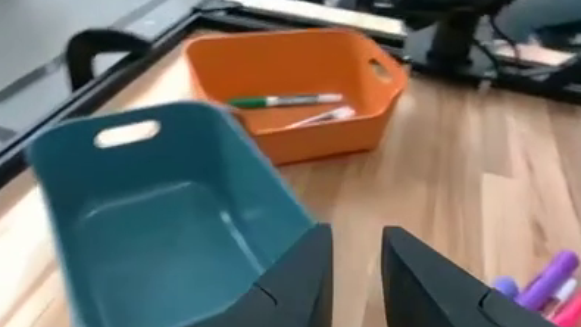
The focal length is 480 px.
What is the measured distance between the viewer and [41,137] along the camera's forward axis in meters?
0.352

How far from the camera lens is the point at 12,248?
14.60 inches

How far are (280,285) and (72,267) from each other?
1.020 ft

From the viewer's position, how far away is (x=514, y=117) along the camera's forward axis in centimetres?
57.7

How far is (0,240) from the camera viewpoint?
1.231 feet

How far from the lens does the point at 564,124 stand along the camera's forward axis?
572mm

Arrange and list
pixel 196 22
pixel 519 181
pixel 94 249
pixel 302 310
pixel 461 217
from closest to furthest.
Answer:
pixel 302 310 → pixel 94 249 → pixel 461 217 → pixel 519 181 → pixel 196 22

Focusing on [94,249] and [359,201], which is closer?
[94,249]

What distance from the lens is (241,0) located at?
2.556 ft

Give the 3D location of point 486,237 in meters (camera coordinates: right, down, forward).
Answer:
(0.172, 0.065, 0.407)

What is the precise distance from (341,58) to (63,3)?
3.112 m

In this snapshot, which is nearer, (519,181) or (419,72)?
(519,181)

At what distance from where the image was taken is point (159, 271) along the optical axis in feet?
1.165

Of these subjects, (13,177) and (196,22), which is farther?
(196,22)

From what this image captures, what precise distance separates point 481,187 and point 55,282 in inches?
15.00

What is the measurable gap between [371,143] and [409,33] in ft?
0.952

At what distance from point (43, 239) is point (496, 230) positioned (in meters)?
0.378

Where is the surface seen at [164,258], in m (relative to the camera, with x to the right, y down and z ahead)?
(-0.094, 0.071, 0.364)

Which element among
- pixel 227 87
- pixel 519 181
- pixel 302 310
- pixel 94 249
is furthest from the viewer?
pixel 227 87

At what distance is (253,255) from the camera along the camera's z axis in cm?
36.5

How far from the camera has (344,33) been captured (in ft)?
1.788

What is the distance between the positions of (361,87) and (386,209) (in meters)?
0.180

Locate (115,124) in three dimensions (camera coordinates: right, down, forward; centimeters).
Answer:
(-13.5, -3.0, 38.1)
